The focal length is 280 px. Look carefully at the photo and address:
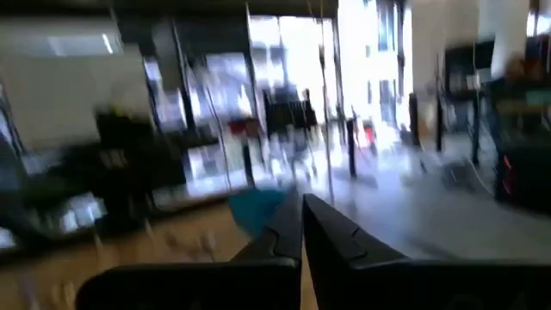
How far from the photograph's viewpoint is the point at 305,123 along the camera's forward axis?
2654 millimetres

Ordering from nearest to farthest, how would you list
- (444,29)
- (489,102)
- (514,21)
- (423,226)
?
(423,226) → (489,102) → (514,21) → (444,29)

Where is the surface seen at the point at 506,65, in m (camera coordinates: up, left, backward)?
(1.069, -2.707, -3.312)

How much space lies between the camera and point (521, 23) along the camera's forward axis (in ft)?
10.900

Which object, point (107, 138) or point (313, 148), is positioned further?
point (313, 148)

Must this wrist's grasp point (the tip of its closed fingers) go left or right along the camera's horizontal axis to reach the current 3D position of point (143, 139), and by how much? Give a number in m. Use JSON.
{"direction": "left", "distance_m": 0.323}

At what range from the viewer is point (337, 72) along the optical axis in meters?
4.103

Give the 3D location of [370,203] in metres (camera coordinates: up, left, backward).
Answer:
(-0.478, -0.878, -2.730)

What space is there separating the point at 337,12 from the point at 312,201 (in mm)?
4462

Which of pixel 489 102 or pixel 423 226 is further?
pixel 489 102

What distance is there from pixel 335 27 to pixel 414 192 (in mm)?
2563

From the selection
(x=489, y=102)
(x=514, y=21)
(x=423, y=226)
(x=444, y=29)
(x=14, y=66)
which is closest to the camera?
(x=423, y=226)

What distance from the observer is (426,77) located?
435.8 cm

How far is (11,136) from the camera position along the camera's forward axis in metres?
2.526

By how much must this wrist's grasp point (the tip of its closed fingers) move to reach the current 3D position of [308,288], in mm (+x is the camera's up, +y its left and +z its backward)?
(-186, -32, -317)

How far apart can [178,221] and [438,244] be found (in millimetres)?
1912

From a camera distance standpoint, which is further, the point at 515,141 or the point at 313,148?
the point at 313,148

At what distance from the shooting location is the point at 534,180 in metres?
2.223

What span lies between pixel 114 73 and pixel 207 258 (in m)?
2.952

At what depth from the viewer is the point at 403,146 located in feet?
15.261

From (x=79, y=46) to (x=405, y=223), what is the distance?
11.398 feet

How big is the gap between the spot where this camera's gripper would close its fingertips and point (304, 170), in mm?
3825

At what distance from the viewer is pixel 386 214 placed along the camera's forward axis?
247.6 cm

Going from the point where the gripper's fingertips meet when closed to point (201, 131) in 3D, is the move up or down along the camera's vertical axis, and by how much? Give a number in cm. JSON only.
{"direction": "up", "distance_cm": 12.3}

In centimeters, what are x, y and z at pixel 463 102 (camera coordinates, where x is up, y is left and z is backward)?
(56.5, -195.2, -295.8)

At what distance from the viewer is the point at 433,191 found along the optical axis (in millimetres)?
2833

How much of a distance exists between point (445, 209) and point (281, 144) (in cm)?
209.8
